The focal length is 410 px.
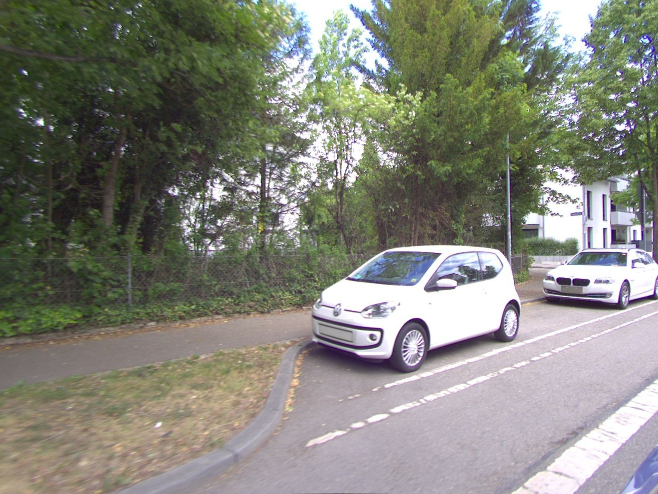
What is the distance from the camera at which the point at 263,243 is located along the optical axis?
9.85 meters

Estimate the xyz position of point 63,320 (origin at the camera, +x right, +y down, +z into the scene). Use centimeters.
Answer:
(-383, 102, 604)

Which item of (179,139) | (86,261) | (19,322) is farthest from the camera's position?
(179,139)

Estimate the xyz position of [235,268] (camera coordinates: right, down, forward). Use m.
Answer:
(-1.78, 0.39, 7.82)

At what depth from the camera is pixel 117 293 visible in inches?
255

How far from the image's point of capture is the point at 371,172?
10.5 metres

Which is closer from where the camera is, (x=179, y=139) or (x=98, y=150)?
(x=179, y=139)

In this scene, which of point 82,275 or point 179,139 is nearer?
point 82,275

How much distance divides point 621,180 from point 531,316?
3439 cm

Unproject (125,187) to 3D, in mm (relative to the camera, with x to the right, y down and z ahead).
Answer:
(-3841, -1089, 7841)

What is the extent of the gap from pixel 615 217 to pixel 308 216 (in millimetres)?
36335

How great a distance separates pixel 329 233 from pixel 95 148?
561cm

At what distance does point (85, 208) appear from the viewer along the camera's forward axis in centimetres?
719

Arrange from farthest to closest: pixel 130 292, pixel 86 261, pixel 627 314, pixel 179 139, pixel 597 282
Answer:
pixel 597 282 > pixel 627 314 > pixel 179 139 > pixel 130 292 > pixel 86 261

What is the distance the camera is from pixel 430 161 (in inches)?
363

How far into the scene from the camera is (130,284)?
674cm

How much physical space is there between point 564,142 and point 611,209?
83.4ft

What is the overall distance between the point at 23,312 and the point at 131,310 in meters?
1.37

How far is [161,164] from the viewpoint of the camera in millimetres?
7194

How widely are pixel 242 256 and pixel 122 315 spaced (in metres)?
2.24

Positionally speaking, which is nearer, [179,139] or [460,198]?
[179,139]

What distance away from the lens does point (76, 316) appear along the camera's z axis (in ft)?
20.3

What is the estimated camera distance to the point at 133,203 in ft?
23.1
